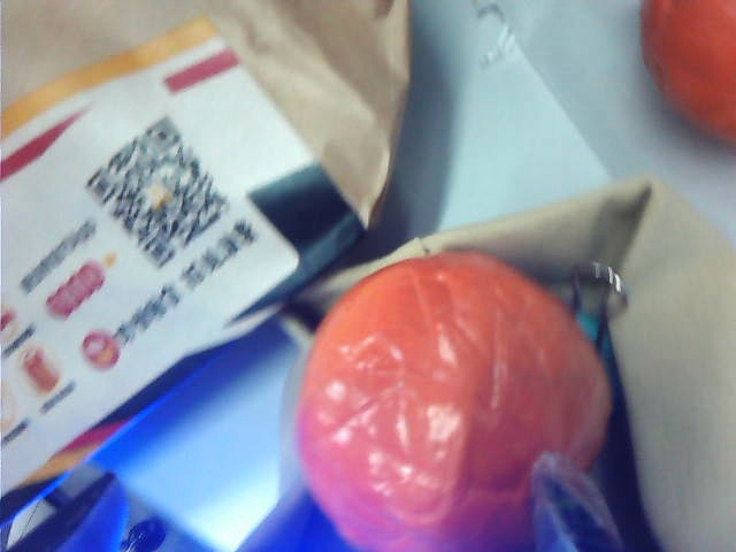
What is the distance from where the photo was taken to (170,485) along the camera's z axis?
0.225 metres

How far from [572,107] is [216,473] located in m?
0.206

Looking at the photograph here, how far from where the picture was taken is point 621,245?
17.3 cm

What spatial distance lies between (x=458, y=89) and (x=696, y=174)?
0.107 m

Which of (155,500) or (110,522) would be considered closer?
(110,522)

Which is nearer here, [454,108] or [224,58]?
[224,58]

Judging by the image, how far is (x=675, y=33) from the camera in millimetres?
145

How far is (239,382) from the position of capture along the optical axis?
9.03 inches

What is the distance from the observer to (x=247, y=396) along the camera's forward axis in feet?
0.737

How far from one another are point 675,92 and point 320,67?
114 millimetres

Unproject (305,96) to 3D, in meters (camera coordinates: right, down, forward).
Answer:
(-0.024, -0.062, 0.183)

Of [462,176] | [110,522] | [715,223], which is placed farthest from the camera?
[462,176]

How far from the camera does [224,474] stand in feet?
0.705

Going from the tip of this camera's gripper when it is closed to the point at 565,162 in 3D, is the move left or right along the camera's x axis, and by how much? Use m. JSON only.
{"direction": "right", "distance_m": 0.081}

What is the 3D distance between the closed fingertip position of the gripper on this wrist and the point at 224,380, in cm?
15.0

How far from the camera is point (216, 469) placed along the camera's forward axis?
0.217 m

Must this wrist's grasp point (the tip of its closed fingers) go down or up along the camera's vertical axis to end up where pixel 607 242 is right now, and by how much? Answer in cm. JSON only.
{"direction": "up", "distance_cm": 4.8}

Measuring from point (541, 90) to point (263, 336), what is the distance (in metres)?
0.158

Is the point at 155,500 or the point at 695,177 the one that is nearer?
the point at 695,177

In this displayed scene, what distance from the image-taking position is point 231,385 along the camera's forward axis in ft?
0.757

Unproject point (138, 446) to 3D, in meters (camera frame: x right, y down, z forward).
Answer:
(-0.109, 0.079, 0.242)

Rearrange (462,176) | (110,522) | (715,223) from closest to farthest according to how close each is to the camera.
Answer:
(110,522)
(715,223)
(462,176)

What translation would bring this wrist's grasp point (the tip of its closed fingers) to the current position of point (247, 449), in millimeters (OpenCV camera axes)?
(-43, 34, 119)

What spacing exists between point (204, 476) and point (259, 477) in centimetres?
2.8

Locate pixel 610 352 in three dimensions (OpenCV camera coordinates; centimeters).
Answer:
(7.5, 2.5, 16.7)

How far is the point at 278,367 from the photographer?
0.222 m
